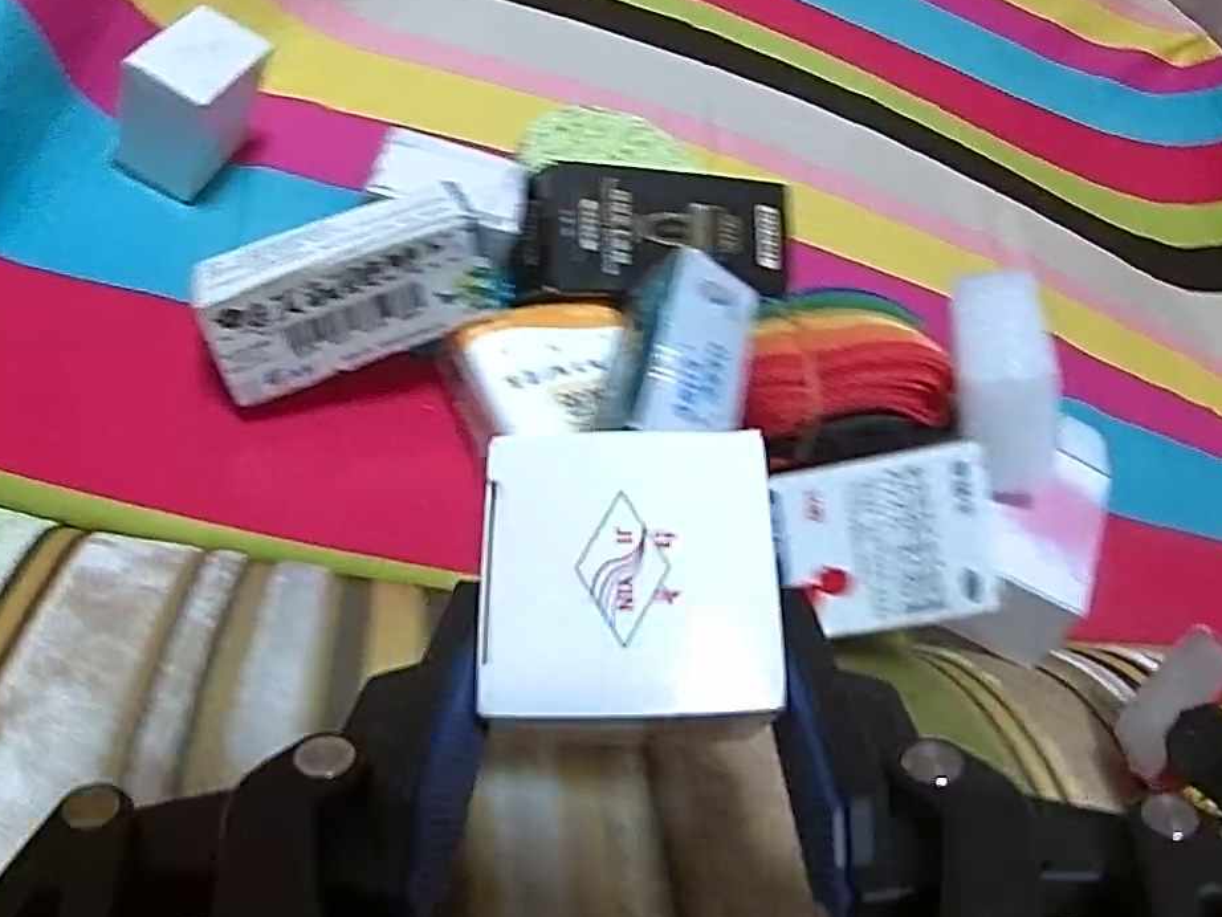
1. Cutting a taut straight cable from the camera to each object, which object, the white foam block seen at (1007,377) or the diamond logo, gets the shorter cable?
The diamond logo
2. Which side of the photo is the white foam block seen at (1007,377) on, left or right?
Right
3. Is a small cleared corner of the counter enough for the diamond logo if it's enough for the white foam block seen at (1007,377)?
Yes
4. With focus locked on the white foam block seen at (1007,377), does the diamond logo sit behind the focus or in front of the focus?
In front of the focus
5. A case fits the white foam block seen at (1007,377) snugly. Would there be room to spare if the diamond logo were put in it instead?
Yes
6. Turning the photo upside down by spinning it 180 degrees, on which side would the small white box seen at (191,77) appear, right or left?
Right
